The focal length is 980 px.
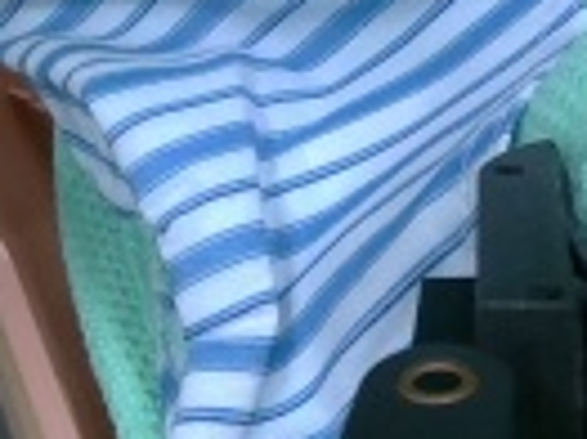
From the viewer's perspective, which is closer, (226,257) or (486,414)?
(486,414)

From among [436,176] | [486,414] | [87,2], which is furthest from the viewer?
[87,2]

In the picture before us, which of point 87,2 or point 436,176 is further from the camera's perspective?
point 87,2

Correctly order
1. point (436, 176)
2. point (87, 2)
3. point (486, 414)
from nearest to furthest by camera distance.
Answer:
point (486, 414)
point (436, 176)
point (87, 2)

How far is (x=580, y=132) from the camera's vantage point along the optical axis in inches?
3.82

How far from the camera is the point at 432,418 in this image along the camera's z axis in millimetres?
66

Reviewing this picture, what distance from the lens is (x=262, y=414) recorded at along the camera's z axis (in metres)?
0.107

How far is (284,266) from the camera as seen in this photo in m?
0.120

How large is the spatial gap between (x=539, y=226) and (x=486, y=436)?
27 millimetres

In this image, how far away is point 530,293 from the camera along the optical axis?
76mm

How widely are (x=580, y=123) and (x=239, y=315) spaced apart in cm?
4.4

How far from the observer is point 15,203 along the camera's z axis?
0.227 m

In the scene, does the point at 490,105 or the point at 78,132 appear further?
the point at 78,132

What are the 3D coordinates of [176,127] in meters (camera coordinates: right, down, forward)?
(-0.014, -0.012, 0.130)

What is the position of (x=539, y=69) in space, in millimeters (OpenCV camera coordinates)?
(30, -18, 115)

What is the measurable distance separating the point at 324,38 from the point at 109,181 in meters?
0.035

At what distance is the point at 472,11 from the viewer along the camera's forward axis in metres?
0.126

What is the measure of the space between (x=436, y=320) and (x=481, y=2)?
0.056 meters

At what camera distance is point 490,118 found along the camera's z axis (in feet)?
0.383

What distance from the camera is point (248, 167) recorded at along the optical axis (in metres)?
0.127

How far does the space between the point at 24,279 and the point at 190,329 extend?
0.101 m

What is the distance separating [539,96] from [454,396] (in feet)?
0.170

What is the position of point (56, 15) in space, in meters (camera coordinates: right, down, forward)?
(-0.032, -0.029, 0.146)
